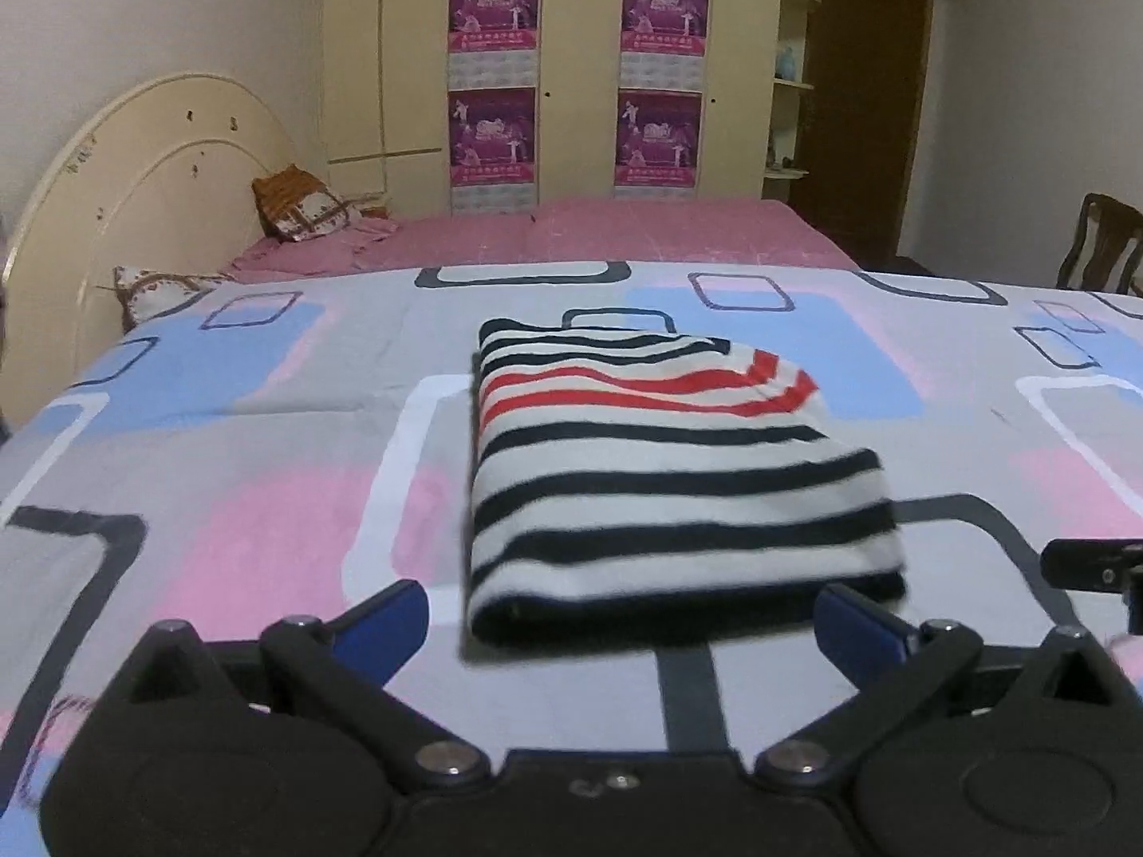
### need width of the folded striped garment
a) 41.3 centimeters b) 21.6 centimeters c) 11.3 centimeters d) 5.9 centimeters
b

### Estimate, in the real 3D scene, the distance from the folded striped garment at x=671, y=479 to the patterned bedspread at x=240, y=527.
a) 24.7 centimeters b) 46.6 centimeters
a

### How far away does the pink sheet sit from the point where this was shot?
a) 167.7 centimeters b) 79.4 centimeters
a

### Give me the range from the camera to the wooden chair.
a) 19.6 centimeters b) 87.1 centimeters c) 183.6 centimeters d) 41.3 centimeters
c

